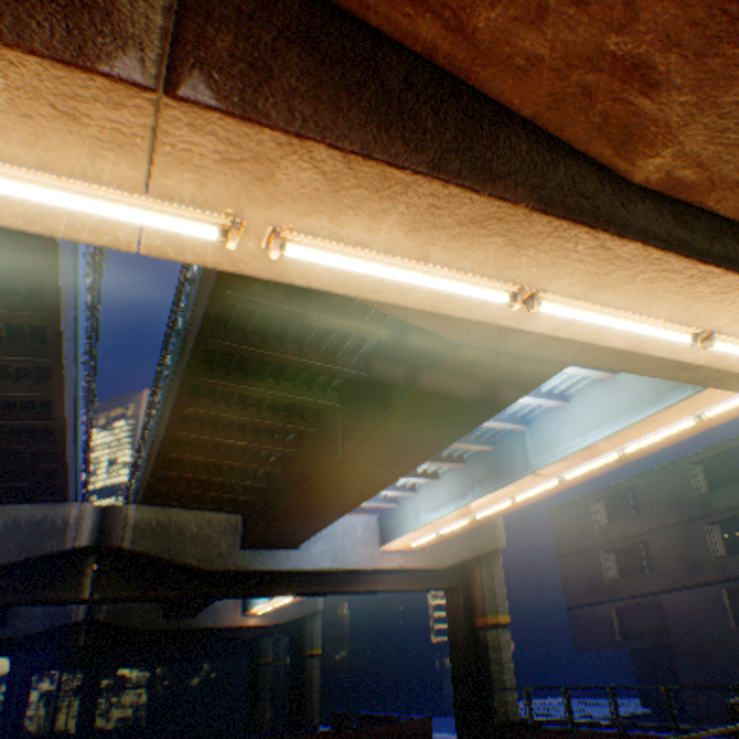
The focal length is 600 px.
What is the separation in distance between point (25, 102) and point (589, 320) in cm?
438

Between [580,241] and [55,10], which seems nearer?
[55,10]

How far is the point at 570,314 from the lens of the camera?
206 inches

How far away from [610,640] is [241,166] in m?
35.7

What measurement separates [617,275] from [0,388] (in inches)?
517

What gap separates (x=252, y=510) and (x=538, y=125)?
1916 cm

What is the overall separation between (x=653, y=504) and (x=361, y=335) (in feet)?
84.4

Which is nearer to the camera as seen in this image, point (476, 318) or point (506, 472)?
point (476, 318)

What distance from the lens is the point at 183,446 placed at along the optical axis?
18.0 m

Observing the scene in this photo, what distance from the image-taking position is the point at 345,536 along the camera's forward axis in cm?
2411

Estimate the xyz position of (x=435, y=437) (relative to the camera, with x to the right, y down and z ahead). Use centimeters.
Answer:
(147, 145, 1283)

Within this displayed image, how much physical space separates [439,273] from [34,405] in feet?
44.0

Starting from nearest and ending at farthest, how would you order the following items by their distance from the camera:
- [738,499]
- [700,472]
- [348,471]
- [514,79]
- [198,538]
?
[514,79]
[348,471]
[198,538]
[738,499]
[700,472]

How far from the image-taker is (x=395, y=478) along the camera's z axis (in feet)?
51.2

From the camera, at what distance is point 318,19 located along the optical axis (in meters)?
4.07

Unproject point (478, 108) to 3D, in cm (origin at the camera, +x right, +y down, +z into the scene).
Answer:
(83, -194, 437)

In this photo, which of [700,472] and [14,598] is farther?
[700,472]

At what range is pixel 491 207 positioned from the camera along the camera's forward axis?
162 inches

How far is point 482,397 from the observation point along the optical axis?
432 inches

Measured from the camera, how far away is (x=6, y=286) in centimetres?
1070

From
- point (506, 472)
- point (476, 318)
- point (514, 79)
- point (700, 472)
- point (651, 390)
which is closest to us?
point (514, 79)

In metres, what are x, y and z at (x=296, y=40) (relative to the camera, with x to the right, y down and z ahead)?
(-0.45, -2.10, 3.89)

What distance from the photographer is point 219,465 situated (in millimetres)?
19633
